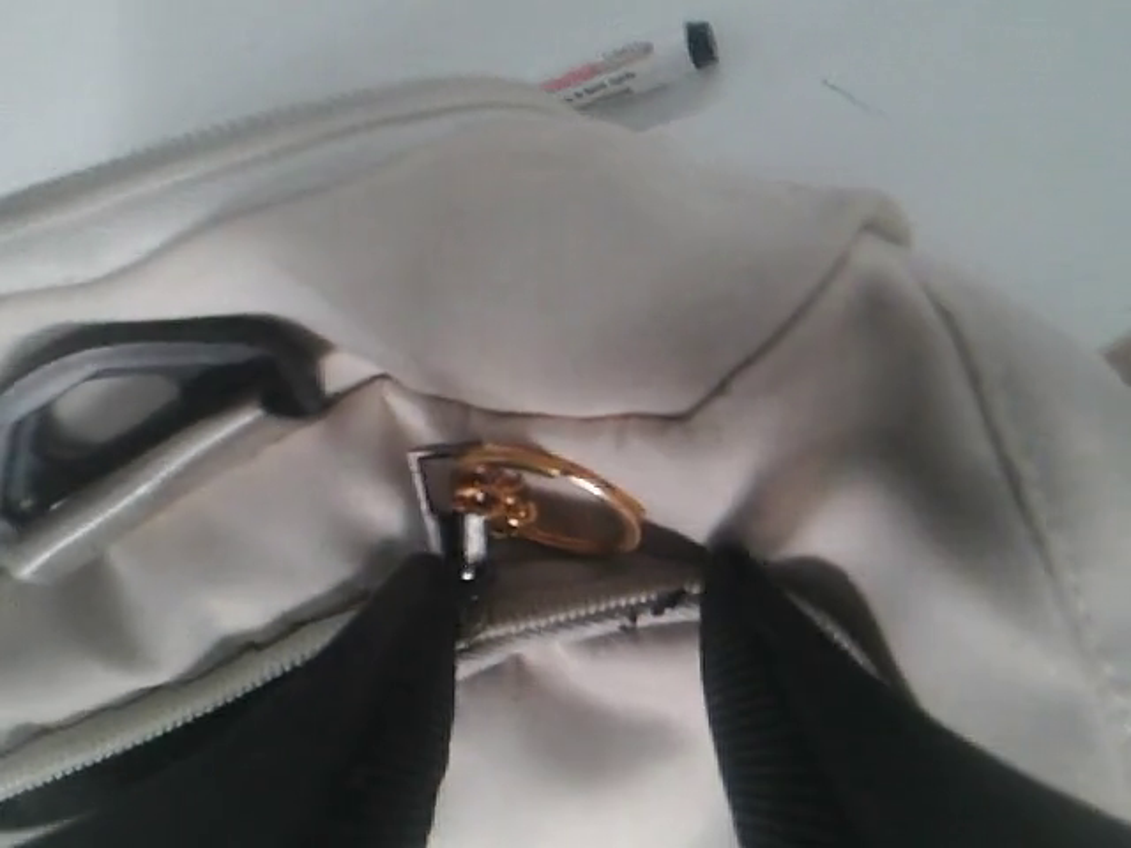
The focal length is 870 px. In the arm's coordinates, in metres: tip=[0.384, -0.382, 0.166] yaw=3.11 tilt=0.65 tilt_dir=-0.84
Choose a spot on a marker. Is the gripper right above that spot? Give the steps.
Marker: at (638, 66)
Going straight down, the gripper lands at: (575, 617)
Gap right in the image ~ -0.044 m (as if seen from straight overhead; perspective puts the point's pixel right of the landing spot)
Gap up in the image ~ 0.143 m
Image right, in the arm's axes = (cos(yaw), sin(yaw)) = (cos(3.11), sin(3.11)) = (-1.000, 0.032)
Image up, in the arm's axes = (-sin(yaw), cos(yaw)) = (-0.032, -1.000)
Move = gap right * image right + gap up * image up = -0.044 * (-1.000, 0.032) + 0.143 * (-0.032, -1.000) = (0.039, -0.144) m
Target = tip + move = (0.384, -0.382) + (0.039, -0.144) = (0.423, -0.526) m
Distance to move = sqrt(0.039**2 + (-0.144)**2) = 0.149 m
Lined up (within 0.02 m)? 0.149 >= 0.02, so no
